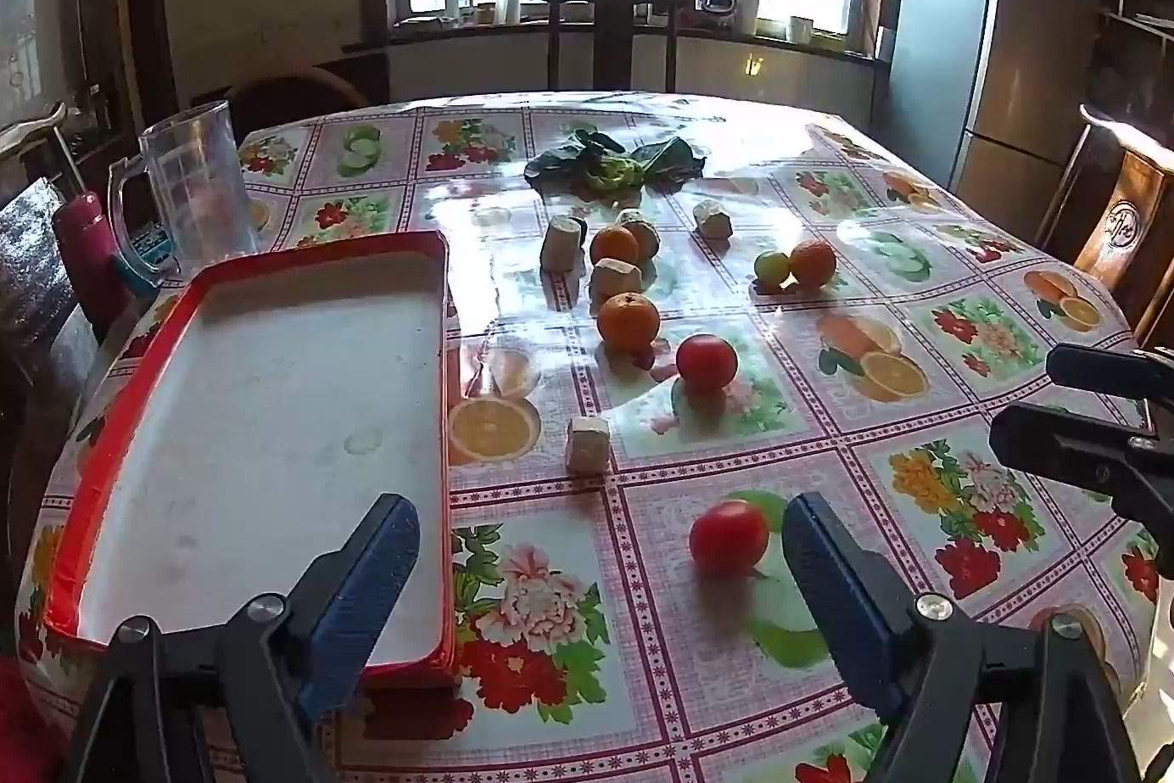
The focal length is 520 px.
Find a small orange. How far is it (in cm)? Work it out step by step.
Pixel: (627, 319)
Endpoints: (597, 322), (659, 322)
Apparent size = 659 - 597 = 62 px
True size ~ 3.5 cm
Distance from the camera = focal length * true size / apparent size = 520 * 3.5 / 62 = 29.4 cm
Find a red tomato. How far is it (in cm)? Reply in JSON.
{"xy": [726, 541], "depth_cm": 18.6}
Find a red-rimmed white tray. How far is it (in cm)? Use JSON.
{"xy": [283, 399], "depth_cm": 25.9}
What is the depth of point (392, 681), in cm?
13.7
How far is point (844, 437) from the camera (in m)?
0.256
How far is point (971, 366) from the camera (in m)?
0.304
